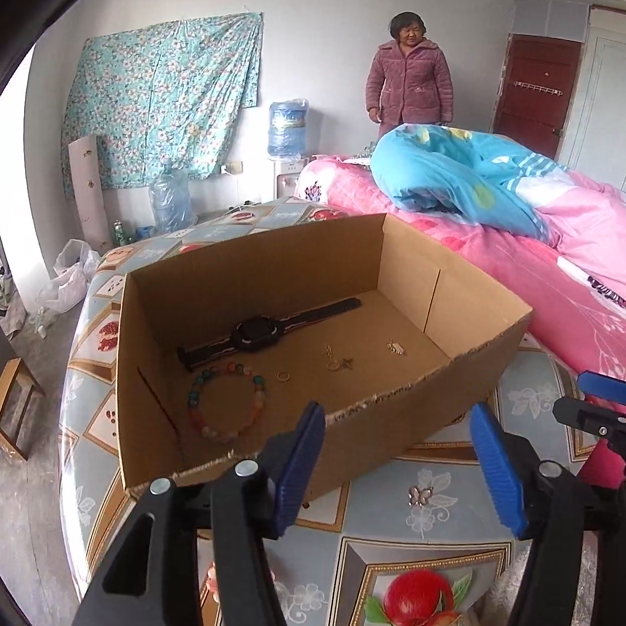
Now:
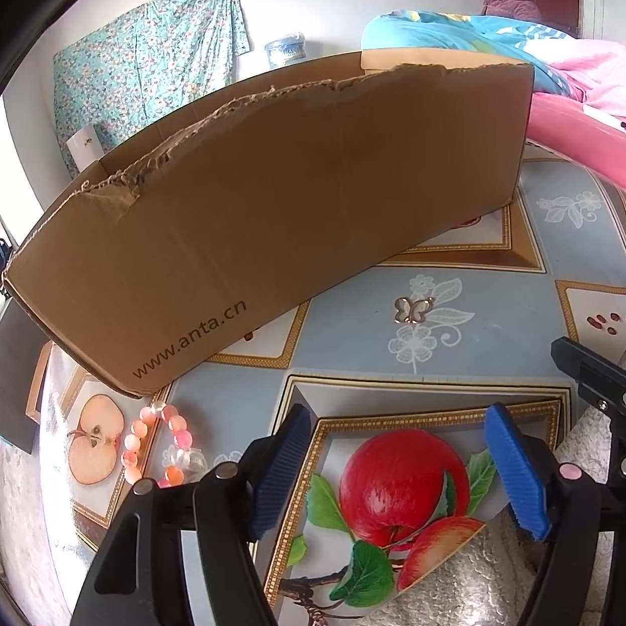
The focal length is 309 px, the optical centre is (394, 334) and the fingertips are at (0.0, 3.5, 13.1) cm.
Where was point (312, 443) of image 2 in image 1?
[364, 579]
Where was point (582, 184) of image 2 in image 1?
[544, 375]
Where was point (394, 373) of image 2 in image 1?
[410, 538]
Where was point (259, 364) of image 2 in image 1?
[320, 527]
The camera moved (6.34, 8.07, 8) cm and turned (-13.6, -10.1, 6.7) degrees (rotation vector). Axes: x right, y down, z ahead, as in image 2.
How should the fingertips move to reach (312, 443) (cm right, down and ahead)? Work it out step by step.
In image 1: (364, 579)
Lens distortion: significant, but it mostly cancels in the depth
With the camera's turn undone = (364, 579) rotated by (13.6, 10.1, -6.7) degrees = (440, 476)
Disparity in x = 440 - 312 = 128 px
Pixels from centre = 440 - 394 = 46 px
Depth = (focal length * move right - pixels from centre * move ahead) / disparity = (309 * 6.34 - 46 * 8) / 128 = (1959.06 - 368) / 128 = 1591.06 / 128 = 12.4 cm
Right of the camera ≈ -3.5 cm
Down from the camera ≈ 4.7 cm
From the fingertips = (right, down, depth) - fingertips = (-3.5, 4.7, 12.4) - (0.0, 3.5, 13.1) = (-3.5, 1.2, -0.7) cm
If I closed now, would that point be between the fingertips? maybe
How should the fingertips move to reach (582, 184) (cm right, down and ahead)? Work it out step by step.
In image 1: (544, 375)
Lens distortion: too large to triangulate
Depth by eye ≈ 20.0 cm
Right of the camera ≈ 15.7 cm
Down from the camera ≈ -12.5 cm
From the fingertips = (right, down, depth) - fingertips = (15.7, -12.5, 20.0) - (0.0, 3.5, 13.1) = (15.7, -16.0, 6.9) cm
If I closed now, would that point be between the fingertips? no
